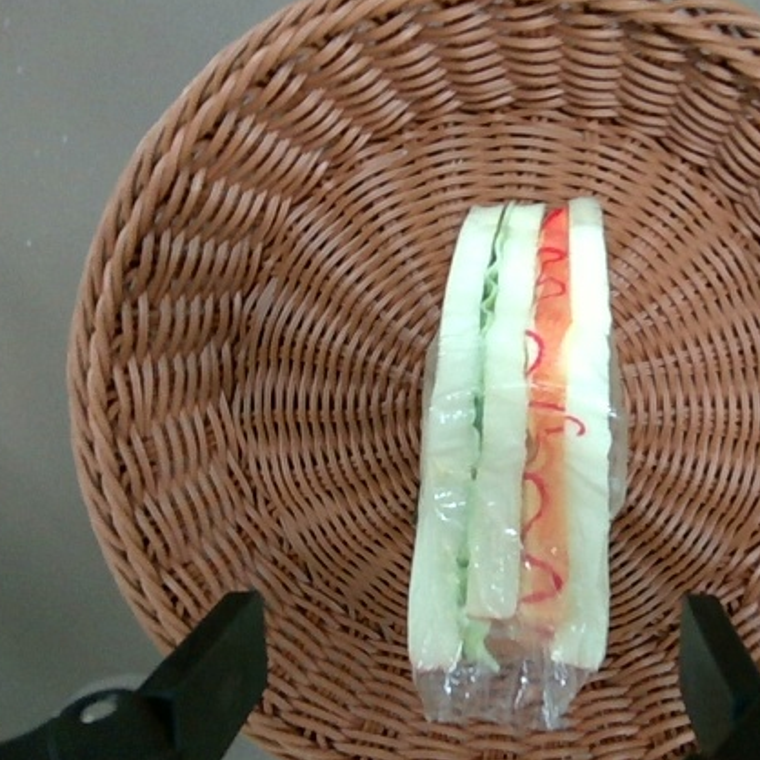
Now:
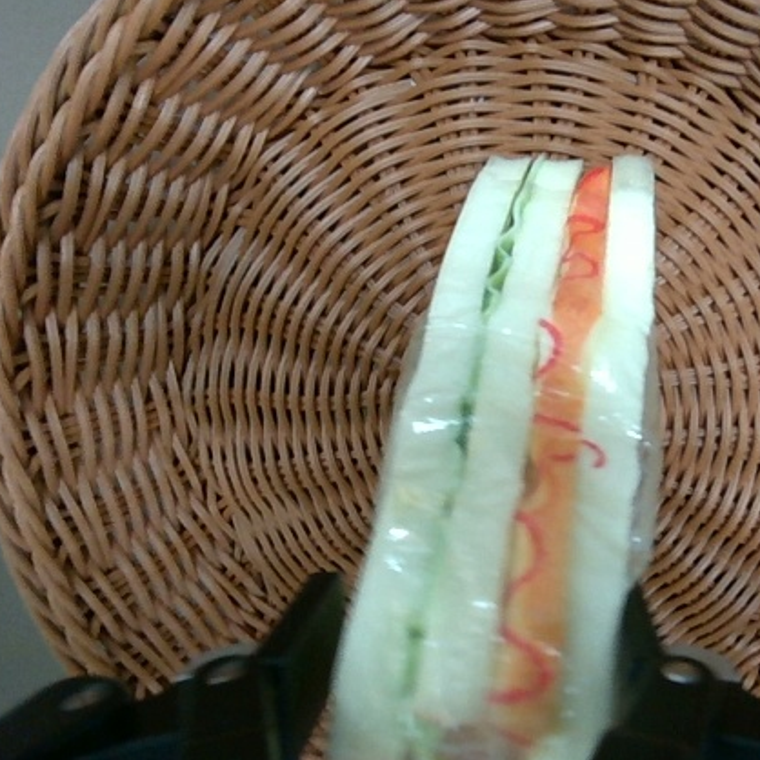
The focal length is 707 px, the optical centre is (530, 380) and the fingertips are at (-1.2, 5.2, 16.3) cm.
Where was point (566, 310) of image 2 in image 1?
[544, 321]
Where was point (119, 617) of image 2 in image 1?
[197, 601]
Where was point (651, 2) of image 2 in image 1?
[588, 78]
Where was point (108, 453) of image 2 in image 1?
[179, 468]
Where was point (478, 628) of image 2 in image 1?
[508, 549]
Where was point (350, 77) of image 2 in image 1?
[354, 151]
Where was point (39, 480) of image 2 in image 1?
[129, 492]
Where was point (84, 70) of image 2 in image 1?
[156, 166]
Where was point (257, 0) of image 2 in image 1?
[282, 103]
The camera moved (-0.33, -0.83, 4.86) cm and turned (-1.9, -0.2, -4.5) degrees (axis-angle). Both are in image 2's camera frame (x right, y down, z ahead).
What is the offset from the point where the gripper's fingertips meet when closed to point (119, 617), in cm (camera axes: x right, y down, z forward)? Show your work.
In image 1: (197, 601)
Lens distortion: small
With the camera's turn undone = (197, 601) rotated by (1.9, 0.2, 4.5) degrees = (188, 549)
Shift in x = 188 - 119 = 69 px
Pixels from centre = 188 - 530 = -342 px
Depth = (focal length * move right - pixels from centre * move ahead) / shift = (707 * (-0.33) - (-342) * 4.86) / 69 = (-233.31 - (-1662.12)) / 69 = 1428.81 / 69 = 20.7 cm
Right of the camera ≈ -12.2 cm
Down from the camera ≈ 7.0 cm
Offset = (right, down, depth) - fingertips = (-12.2, 7.0, 20.7) - (-1.2, 5.2, 16.3) = (-11.0, 1.8, 4.4) cm
If I closed now, would that point be between the fingertips? no
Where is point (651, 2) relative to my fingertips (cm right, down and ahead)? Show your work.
In image 1: (588, 78)
Lens distortion: small
With the camera's turn undone = (588, 78) rotated by (1.9, 0.2, 4.5) degrees = (616, 55)
Shift in y = 55 - 2 = 53 px
Pixels from centre = 55 - 380 = -325 px
Depth = (focal length * move down - pixels from centre * move ahead) / shift = (707 * (-0.83) - (-325) * 4.86) / 53 = (-586.81 - (-1579.5)) / 53 = 992.69 / 53 = 18.7 cm
Right of the camera = (x - centre x) * depth / focal length = (651 - 530) * 18.7 / 707 = 3.2 cm
Down from the camera = (y - centre y) * depth / focal length = (2 - 380) * 18.7 / 707 = -10.0 cm
Offset = (right, down, depth) - fingertips = (3.2, -10.0, 18.7) - (-1.2, 5.2, 16.3) = (4.4, -15.2, 2.4) cm
If I closed now, would that point be between the fingertips? no
